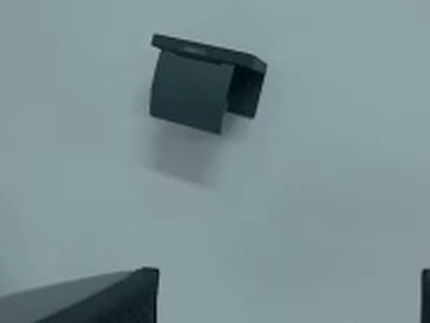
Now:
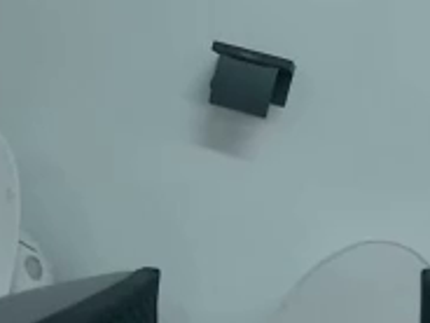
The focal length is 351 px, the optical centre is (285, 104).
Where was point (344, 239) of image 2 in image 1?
[338, 292]
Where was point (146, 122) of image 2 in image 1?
[91, 139]
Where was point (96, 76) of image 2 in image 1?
[41, 84]
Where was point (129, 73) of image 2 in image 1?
[74, 80]
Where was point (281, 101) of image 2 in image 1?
[247, 111]
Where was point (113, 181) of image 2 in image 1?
[59, 208]
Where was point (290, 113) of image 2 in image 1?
[260, 126]
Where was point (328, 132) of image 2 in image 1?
[313, 150]
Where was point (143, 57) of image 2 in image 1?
[89, 59]
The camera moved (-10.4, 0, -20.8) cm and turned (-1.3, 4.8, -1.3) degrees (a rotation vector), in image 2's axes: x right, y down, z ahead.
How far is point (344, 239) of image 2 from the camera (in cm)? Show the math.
Match in image 1: (338, 292)
Lens distortion: too large to triangulate
Estimated depth ≈ 80.0 cm
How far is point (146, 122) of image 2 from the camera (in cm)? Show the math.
Match in image 1: (91, 139)
Lens distortion: too large to triangulate
Estimated depth ≈ 83.0 cm
